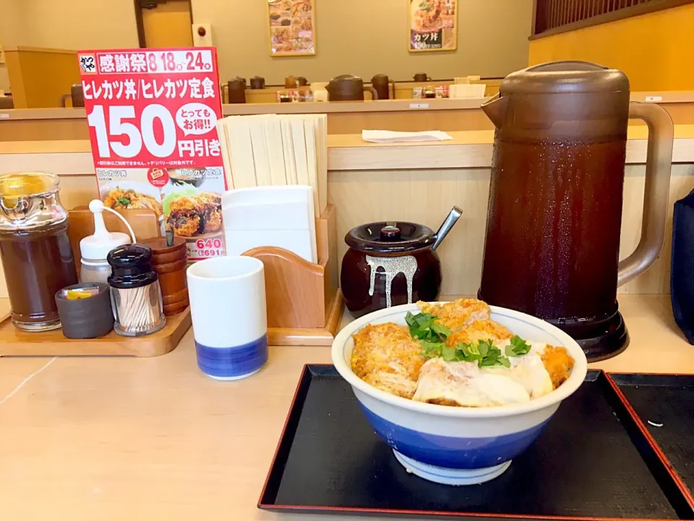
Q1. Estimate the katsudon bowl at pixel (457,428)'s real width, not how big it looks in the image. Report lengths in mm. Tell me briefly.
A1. Something like 144 millimetres.

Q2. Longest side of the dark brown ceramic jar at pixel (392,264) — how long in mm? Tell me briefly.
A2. Estimated 128 millimetres.

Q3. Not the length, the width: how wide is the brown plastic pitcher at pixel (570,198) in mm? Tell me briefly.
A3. 149 millimetres wide.

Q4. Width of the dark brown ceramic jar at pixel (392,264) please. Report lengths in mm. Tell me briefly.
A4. Looks like 82 millimetres.

